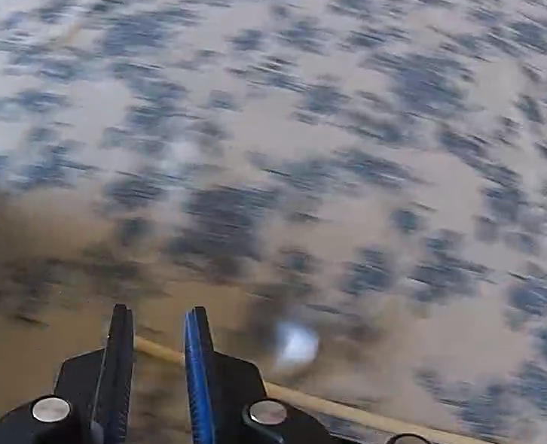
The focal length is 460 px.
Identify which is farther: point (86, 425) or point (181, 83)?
point (181, 83)

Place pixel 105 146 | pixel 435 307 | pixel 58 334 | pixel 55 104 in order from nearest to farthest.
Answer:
pixel 58 334 < pixel 435 307 < pixel 105 146 < pixel 55 104

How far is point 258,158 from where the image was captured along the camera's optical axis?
267 millimetres

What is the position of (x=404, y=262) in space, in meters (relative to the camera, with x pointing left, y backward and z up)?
(-0.068, -0.233, -0.021)

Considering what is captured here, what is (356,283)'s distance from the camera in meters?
0.22

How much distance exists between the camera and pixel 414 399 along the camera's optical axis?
0.19 m

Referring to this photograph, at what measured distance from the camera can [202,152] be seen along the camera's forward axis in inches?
10.53

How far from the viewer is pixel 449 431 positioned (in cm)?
18.3

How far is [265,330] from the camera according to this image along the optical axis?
0.677ft

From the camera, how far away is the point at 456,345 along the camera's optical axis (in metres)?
0.21

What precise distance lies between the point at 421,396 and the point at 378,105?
7.47 inches

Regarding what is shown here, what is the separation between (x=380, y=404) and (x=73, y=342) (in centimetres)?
14.1

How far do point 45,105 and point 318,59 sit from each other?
0.663 ft

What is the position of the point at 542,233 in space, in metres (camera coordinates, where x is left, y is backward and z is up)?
(-0.168, -0.252, -0.008)

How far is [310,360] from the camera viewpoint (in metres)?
0.20

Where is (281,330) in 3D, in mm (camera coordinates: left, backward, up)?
(-5, -207, -49)

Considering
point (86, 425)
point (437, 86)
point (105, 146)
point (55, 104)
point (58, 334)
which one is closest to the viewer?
point (86, 425)

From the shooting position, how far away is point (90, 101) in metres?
0.29

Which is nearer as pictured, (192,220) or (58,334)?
(58,334)

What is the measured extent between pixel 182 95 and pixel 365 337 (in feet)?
0.63

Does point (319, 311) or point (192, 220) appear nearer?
point (319, 311)

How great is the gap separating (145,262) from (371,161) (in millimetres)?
143

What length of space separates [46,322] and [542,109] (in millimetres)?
377
